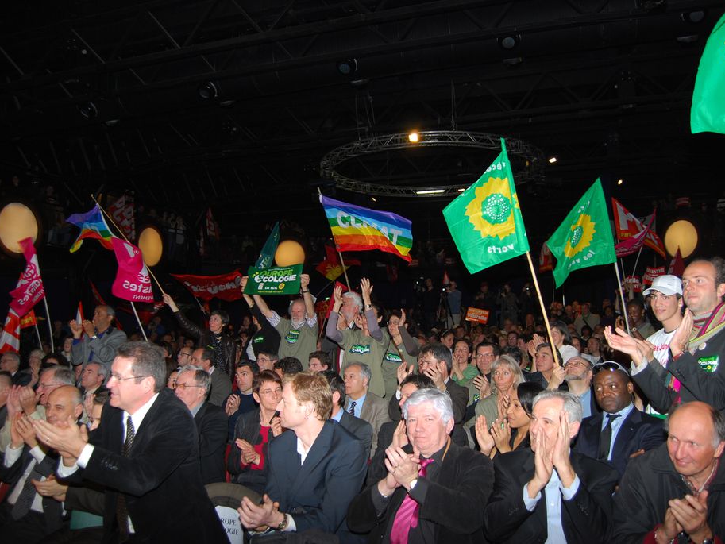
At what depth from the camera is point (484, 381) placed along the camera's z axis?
6432 millimetres

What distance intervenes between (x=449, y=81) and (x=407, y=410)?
35.4 ft

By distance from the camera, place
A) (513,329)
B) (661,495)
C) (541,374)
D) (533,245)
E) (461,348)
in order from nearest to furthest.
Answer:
(661,495), (541,374), (461,348), (513,329), (533,245)

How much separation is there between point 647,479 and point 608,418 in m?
1.10

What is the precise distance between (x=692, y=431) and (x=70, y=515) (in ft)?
15.0

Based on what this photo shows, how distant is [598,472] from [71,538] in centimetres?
366

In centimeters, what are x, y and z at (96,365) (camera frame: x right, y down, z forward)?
(-310, 109, 708)

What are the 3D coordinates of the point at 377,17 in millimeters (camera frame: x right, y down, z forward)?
(223, -3729, 8802)

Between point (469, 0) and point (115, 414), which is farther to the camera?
point (469, 0)

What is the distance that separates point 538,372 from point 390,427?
2662 mm

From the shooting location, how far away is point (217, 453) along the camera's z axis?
18.3 feet

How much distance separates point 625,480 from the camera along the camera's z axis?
140 inches

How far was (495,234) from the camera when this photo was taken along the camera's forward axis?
5590 millimetres

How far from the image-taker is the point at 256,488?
5121mm

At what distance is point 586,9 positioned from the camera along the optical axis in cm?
882

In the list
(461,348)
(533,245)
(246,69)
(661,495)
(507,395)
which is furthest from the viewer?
(533,245)

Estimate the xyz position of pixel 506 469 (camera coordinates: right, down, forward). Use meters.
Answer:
(0.88, 1.21, 3.67)

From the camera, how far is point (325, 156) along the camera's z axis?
1446cm

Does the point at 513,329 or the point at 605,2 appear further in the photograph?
the point at 513,329

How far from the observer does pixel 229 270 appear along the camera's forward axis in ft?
69.6

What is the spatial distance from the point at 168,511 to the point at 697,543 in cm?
282

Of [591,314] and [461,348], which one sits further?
[591,314]

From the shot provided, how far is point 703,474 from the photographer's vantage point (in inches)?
130
